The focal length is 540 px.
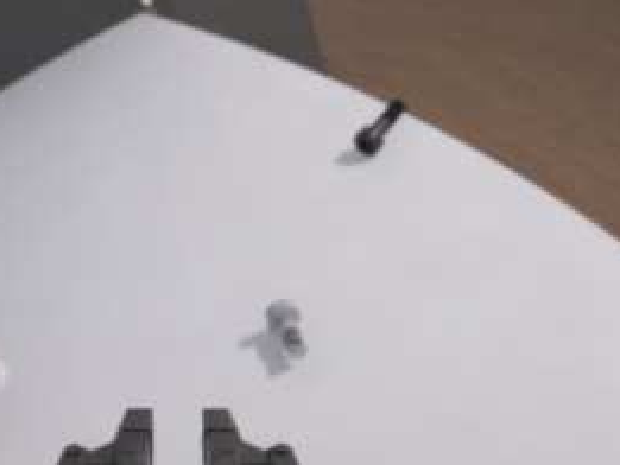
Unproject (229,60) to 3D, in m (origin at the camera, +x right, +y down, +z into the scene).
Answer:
(-0.098, -0.232, 0.700)

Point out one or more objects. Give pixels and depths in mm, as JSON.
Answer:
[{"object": "bolt", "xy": [286, 321], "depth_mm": 335}]

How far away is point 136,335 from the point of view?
14.63 inches

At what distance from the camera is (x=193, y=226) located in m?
0.45

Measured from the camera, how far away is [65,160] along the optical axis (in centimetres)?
60.2

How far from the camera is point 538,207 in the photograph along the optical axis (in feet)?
1.30

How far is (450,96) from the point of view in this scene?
7.316 feet

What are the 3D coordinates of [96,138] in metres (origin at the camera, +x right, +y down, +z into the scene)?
(-0.254, -0.122, 0.622)

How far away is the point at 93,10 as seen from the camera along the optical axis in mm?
941

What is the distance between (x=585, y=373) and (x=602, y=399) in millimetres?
19

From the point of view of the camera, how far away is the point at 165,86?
0.69m

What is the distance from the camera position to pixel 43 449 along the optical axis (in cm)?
30.9
